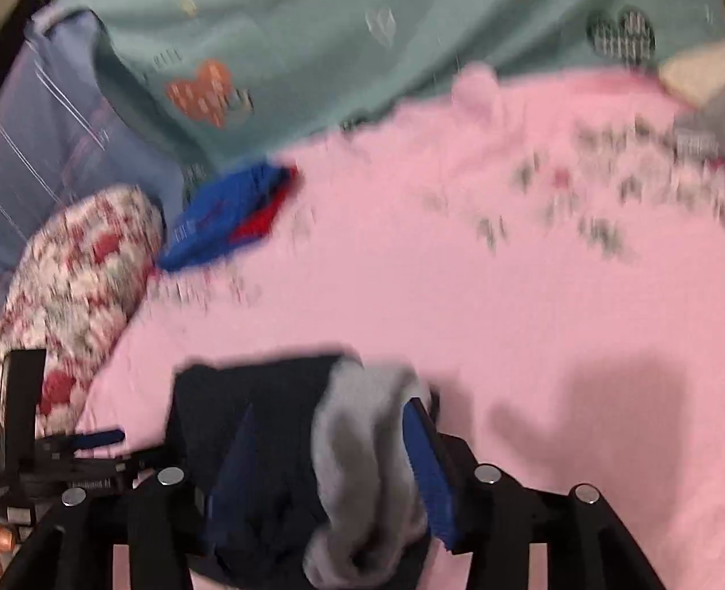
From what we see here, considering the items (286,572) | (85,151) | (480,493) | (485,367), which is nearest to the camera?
(480,493)

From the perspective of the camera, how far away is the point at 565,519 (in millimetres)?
62

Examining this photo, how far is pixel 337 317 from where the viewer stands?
1.045 feet

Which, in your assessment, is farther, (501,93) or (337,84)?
(337,84)

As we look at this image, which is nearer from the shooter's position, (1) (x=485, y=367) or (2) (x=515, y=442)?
(2) (x=515, y=442)

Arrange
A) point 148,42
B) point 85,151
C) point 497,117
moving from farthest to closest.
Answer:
point 85,151 → point 148,42 → point 497,117

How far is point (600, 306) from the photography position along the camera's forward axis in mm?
213

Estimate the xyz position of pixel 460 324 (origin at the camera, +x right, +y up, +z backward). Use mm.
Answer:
(74, -21, -259)

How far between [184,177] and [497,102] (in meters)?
0.542

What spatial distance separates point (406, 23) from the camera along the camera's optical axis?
0.419 m

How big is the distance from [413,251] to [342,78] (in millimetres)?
367

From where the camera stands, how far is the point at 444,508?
7.1cm

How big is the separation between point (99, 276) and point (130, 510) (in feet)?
1.988

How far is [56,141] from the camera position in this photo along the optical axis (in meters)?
0.541

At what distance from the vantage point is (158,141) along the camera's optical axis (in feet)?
1.866

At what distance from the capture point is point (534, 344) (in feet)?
0.722

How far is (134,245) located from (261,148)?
310 mm

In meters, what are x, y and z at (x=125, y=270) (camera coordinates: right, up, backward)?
(-0.425, 0.051, -0.530)

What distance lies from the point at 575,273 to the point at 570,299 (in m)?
0.027

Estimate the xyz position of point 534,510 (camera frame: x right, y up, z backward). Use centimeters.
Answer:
(4.4, -5.1, -6.7)

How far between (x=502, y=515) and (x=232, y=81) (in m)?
0.664

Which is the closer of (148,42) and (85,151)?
(148,42)

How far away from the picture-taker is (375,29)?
1.418 feet
